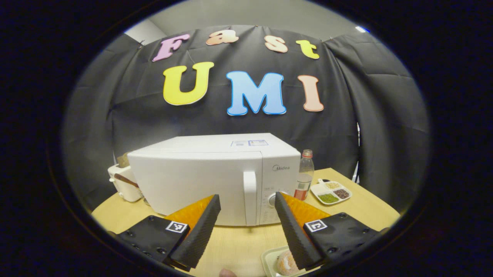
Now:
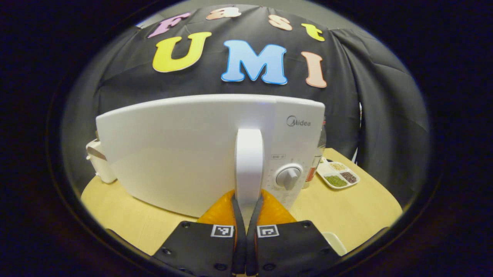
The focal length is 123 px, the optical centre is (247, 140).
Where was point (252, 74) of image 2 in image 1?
[254, 106]
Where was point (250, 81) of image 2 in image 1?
[252, 114]
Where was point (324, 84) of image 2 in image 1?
[321, 107]
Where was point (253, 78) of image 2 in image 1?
[255, 111]
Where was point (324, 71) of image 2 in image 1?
[320, 93]
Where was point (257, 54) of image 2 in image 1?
[257, 85]
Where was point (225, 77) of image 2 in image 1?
[231, 111]
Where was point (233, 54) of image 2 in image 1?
[236, 88]
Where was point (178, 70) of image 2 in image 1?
[189, 104]
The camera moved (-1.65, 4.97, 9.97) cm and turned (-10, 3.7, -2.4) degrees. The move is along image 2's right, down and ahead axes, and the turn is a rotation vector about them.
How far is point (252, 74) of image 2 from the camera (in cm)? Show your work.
Same point in image 1: (254, 106)
Lens distortion: too large to triangulate
Depth by eye ≈ 56.7 cm
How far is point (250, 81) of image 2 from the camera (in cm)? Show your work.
Same point in image 1: (252, 114)
Lens distortion: too large to triangulate
Depth by eye ≈ 58.0 cm
